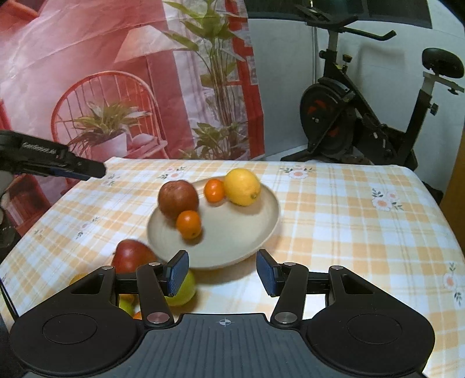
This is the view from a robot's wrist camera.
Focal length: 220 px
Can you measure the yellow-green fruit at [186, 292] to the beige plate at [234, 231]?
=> about 12.2 cm
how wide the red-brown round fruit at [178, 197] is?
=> about 6.2 cm
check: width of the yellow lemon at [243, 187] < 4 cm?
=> no
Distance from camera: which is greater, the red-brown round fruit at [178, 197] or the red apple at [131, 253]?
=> the red-brown round fruit
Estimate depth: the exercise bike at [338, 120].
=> about 104.6 cm
